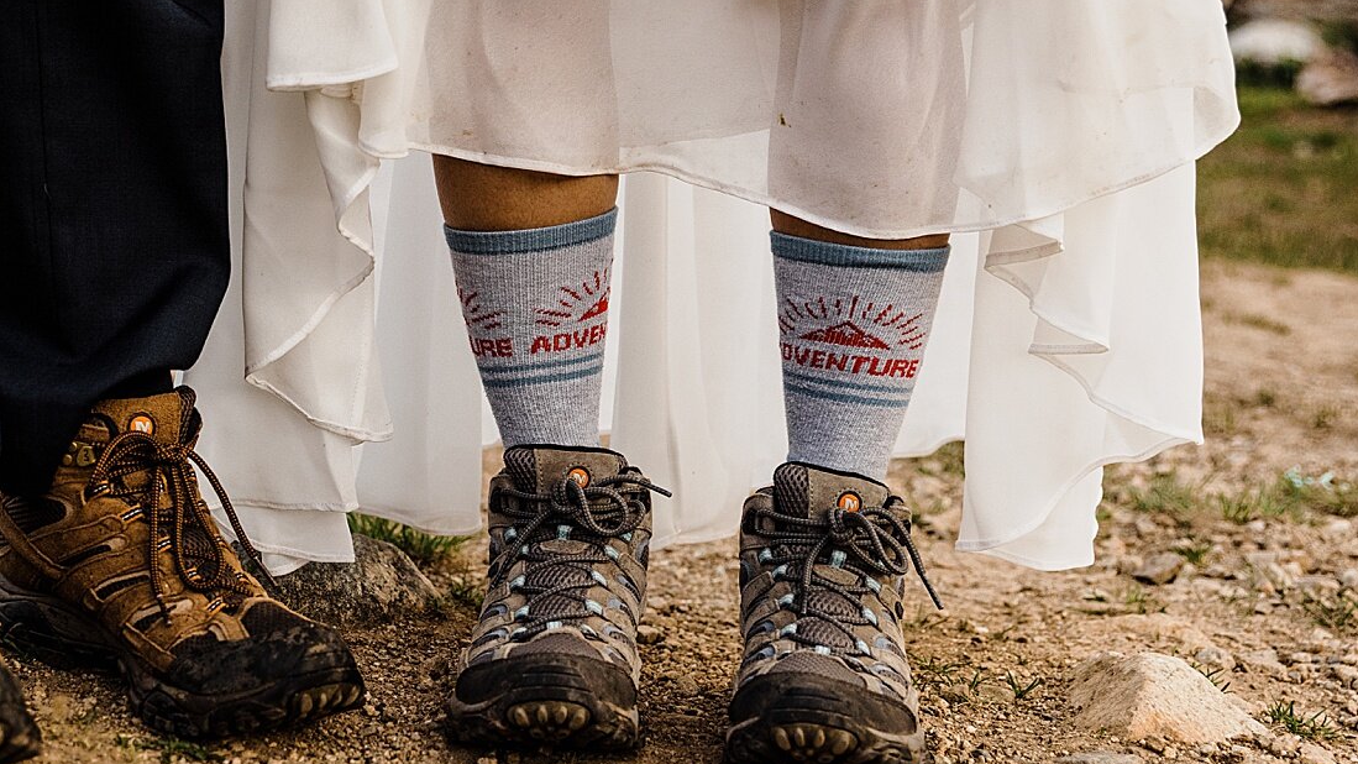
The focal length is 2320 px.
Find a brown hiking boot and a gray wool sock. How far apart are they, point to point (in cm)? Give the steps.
Brown hiking boot: at (157, 585), depth ≈ 119.7 cm
Gray wool sock: at (851, 346), depth ≈ 123.2 cm
Gap in the image plane ≈ 38.5 cm
Depth gap = 123.2 - 119.7 = 3.5 cm
Straight-line distance = sqrt(gap in the image plane^2 + depth gap^2) = sqrt(38.5^2 + 3.5^2) = 38.7 cm
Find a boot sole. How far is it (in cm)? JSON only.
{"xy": [162, 696], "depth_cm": 116.8}
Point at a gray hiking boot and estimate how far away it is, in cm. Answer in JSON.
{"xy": [824, 632], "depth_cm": 118.8}
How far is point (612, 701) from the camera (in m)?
1.166
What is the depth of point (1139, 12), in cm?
117.6
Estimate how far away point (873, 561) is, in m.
1.217
